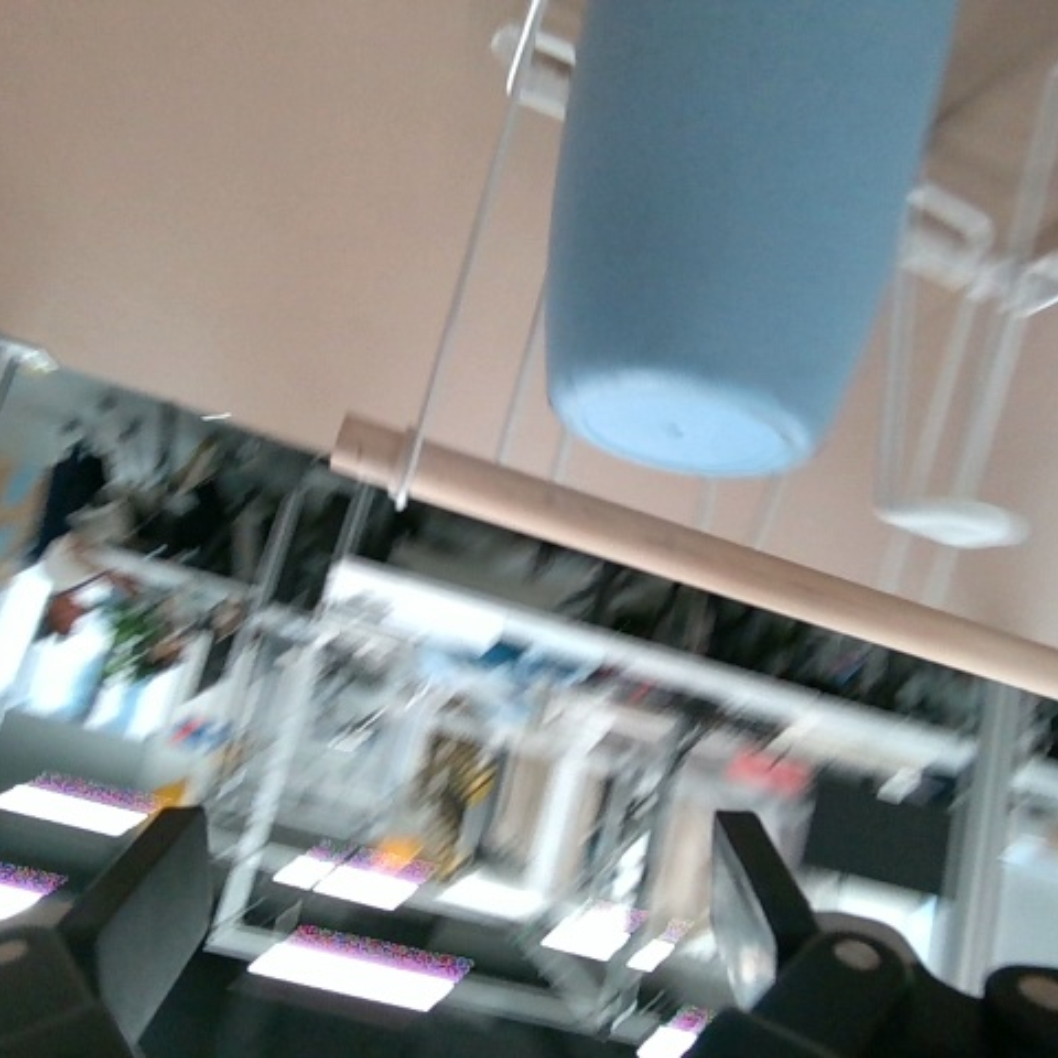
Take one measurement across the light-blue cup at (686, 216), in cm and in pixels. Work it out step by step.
Physical span ≈ 6.3 cm
Endpoints: (553, 196), (897, 249)
Span in pixels = √((897 − 553)² + (249 − 196)²) = 348 px
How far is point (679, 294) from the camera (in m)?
0.14
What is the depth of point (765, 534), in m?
0.76
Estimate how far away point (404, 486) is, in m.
0.20
